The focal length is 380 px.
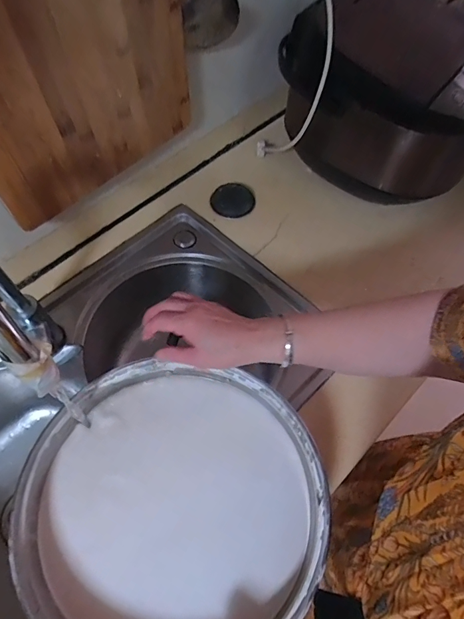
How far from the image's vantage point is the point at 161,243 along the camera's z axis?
0.720 meters

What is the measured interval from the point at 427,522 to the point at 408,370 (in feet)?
0.583

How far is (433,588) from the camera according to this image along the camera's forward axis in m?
0.216

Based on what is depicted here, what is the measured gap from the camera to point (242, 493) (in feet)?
1.528

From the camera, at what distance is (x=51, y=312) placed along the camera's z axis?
2.075 ft

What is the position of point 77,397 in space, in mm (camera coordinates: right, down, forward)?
(-185, 108, 445)

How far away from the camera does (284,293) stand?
0.662 m

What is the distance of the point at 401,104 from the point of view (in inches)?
23.39

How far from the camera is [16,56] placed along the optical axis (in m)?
0.426

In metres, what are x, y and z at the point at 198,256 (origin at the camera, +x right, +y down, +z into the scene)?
(-0.062, -0.090, 0.708)

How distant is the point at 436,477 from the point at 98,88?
0.564 m

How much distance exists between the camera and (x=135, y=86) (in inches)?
21.86

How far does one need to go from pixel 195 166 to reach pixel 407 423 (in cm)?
69.3

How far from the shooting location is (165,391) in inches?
19.38

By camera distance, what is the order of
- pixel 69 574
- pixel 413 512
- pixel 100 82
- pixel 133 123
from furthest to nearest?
pixel 133 123 > pixel 100 82 > pixel 69 574 > pixel 413 512

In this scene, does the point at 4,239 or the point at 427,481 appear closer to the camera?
the point at 427,481

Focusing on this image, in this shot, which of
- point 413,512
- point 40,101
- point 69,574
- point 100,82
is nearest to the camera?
point 413,512

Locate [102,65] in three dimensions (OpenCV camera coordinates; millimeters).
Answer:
(-159, -293, 506)

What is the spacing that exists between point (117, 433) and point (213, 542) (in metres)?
0.178

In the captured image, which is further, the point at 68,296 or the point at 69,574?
the point at 68,296

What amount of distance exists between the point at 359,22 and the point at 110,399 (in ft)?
2.514

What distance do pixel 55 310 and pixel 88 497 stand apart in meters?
0.328

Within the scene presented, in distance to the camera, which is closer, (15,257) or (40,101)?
(40,101)
